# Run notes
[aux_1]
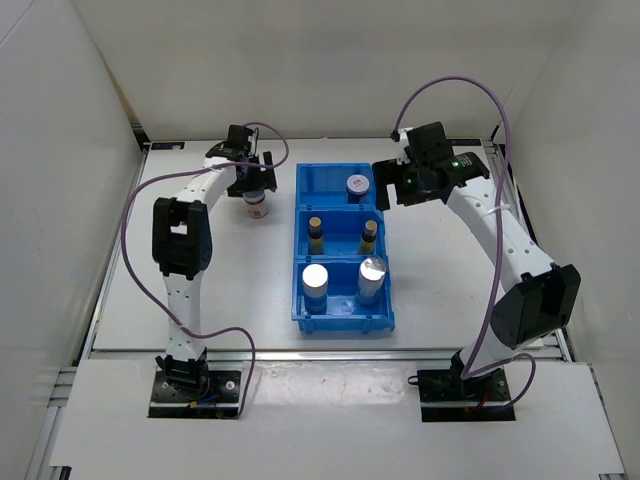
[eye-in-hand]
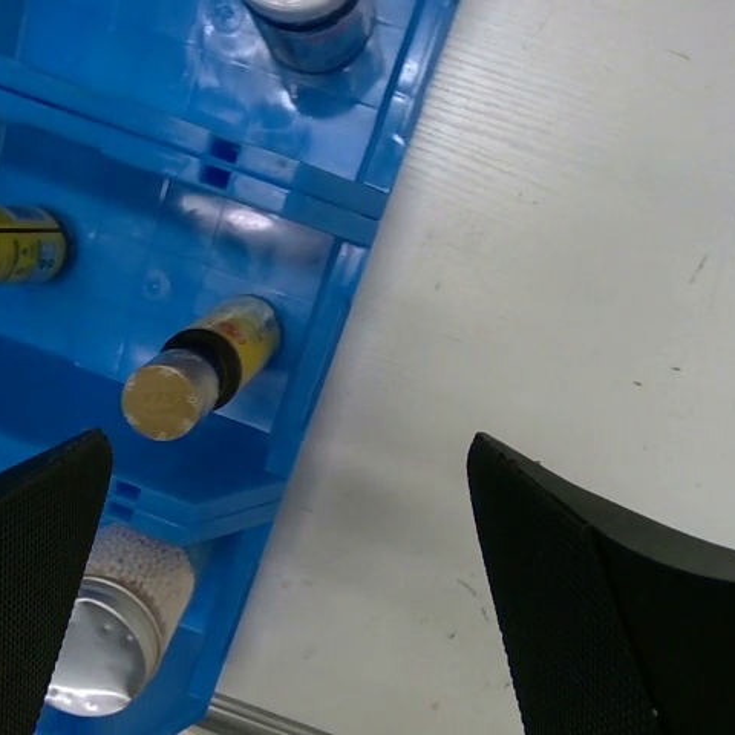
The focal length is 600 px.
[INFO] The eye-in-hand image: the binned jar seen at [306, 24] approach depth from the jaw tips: 18 centimetres
